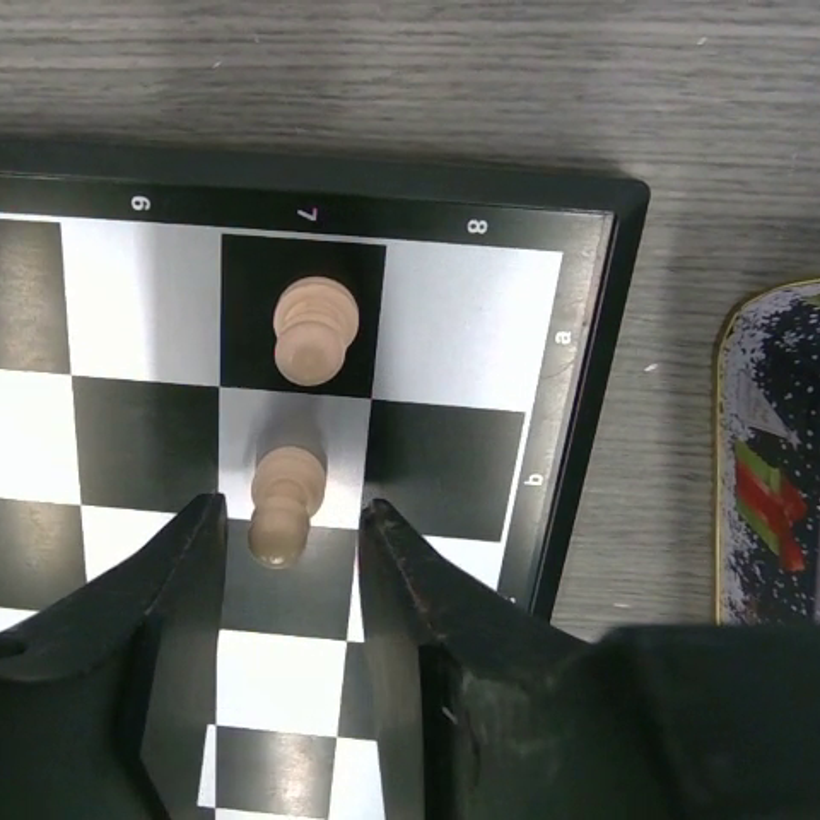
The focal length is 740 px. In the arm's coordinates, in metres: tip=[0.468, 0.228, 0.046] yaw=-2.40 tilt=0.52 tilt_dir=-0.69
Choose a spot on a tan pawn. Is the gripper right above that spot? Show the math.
Tan pawn: at (284, 499)
Spot straight below the gripper: (286, 508)
Error right in the picture ≈ 0.000 m
Error up in the picture ≈ 0.004 m
Picture right, in the arm's axes = (cos(yaw), sin(yaw)) = (cos(-2.40), sin(-2.40)) = (-0.737, -0.675)
Picture up, in the arm's axes = (-sin(yaw), cos(yaw)) = (0.675, -0.737)
Move = error right × picture right + error up × picture up = 0.000 × (-0.737, -0.675) + 0.004 × (0.675, -0.737) = (0.003, -0.003) m
New position = tip + move = (0.468, 0.228) + (0.003, -0.003) = (0.471, 0.225) m
Distance to move = √(0.003² + (-0.003)²) = 0.004 m
Lined up (within 0.02 m)? 0.004 < 0.02, so yes
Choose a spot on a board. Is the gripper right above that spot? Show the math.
Board: at (597, 342)
Spot straight below the gripper: (286, 508)
Error right in the picture ≈ 0.059 m
Error up in the picture ≈ 0.032 m
Picture right, in the arm's axes = (cos(yaw), sin(yaw)) = (cos(-2.40), sin(-2.40)) = (-0.737, -0.675)
Picture up, in the arm's axes = (-sin(yaw), cos(yaw)) = (0.675, -0.737)
Move = error right × picture right + error up × picture up = 0.059 × (-0.737, -0.675) + 0.032 × (0.675, -0.737) = (-0.022, -0.063) m
New position = tip + move = (0.468, 0.228) + (-0.022, -0.063) = (0.446, 0.165) m
Distance to move = √((-0.022)² + (-0.063)²) = 0.067 m
Lined up (within 0.02 m)? 0.067 ≥ 0.02, so no
